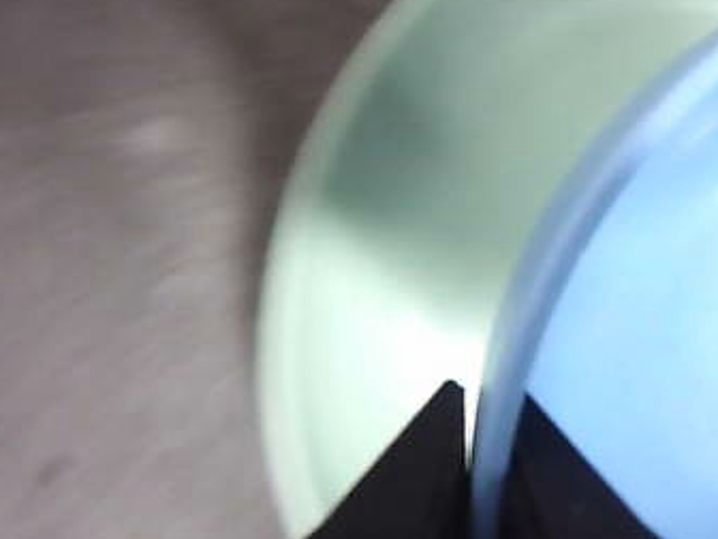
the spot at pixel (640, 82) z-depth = 8.4 in
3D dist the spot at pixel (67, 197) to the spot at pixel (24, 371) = 1.4 in
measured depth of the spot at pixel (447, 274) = 8.4 in
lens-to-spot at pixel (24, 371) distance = 8.2 in
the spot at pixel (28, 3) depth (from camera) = 7.8 in
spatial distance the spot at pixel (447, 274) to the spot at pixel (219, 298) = 1.9 in
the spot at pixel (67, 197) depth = 8.1 in
